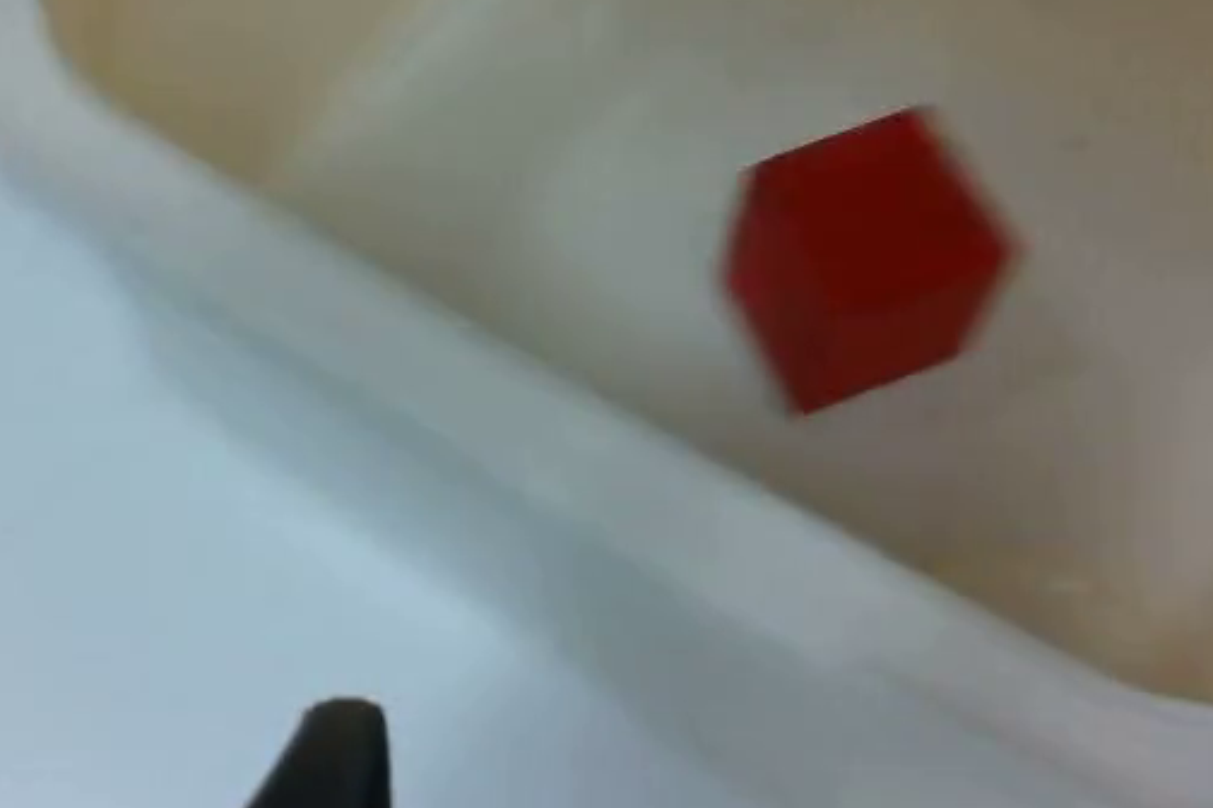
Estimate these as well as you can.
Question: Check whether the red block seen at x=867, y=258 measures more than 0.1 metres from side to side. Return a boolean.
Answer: False

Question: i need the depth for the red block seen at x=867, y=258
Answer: Approximately 14.3 inches.

